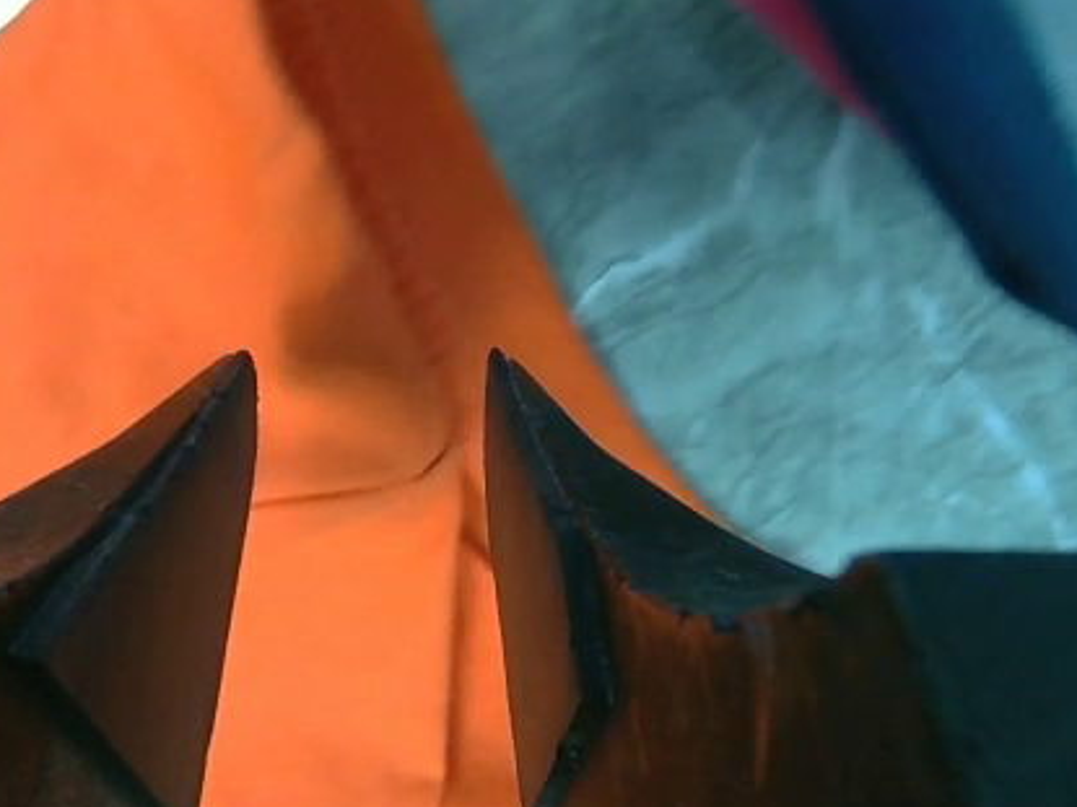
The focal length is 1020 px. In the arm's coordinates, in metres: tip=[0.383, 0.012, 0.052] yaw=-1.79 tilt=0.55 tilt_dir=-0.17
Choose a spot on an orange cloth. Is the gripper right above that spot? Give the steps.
Orange cloth: pixel (216, 151)
Spot straight below the gripper: (379, 310)
Gap right in the image ≈ -0.027 m
Gap up in the image ≈ 0.028 m
Image right, in the arm's axes = (cos(yaw), sin(yaw)) = (cos(-1.79), sin(-1.79)) = (-0.217, -0.976)
Image up, in the arm's axes = (-sin(yaw), cos(yaw)) = (0.976, -0.217)
Move = gap right × image right + gap up × image up = -0.027 × (-0.217, -0.976) + 0.028 × (0.976, -0.217) = (0.033, 0.020) m
New position = tip + move = (0.383, 0.012) + (0.033, 0.020) = (0.416, 0.032) m
Distance to move = √(0.033² + 0.020²) = 0.039 m
Lined up (within 0.02 m)? 0.039 ≥ 0.02, so no
